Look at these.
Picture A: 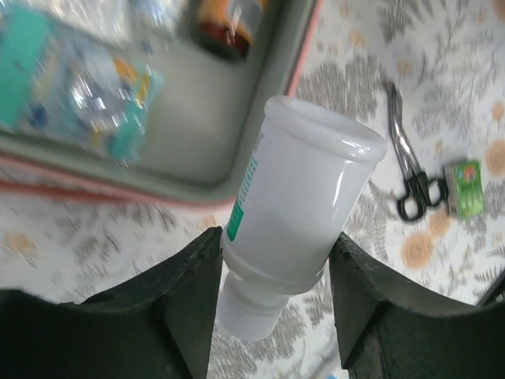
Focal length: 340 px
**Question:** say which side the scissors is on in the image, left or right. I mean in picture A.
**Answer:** right

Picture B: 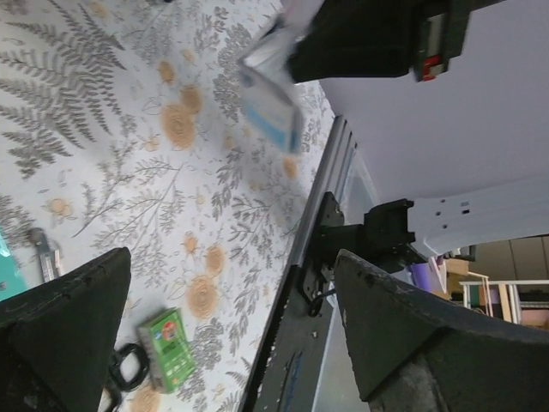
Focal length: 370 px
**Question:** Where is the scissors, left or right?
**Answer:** left

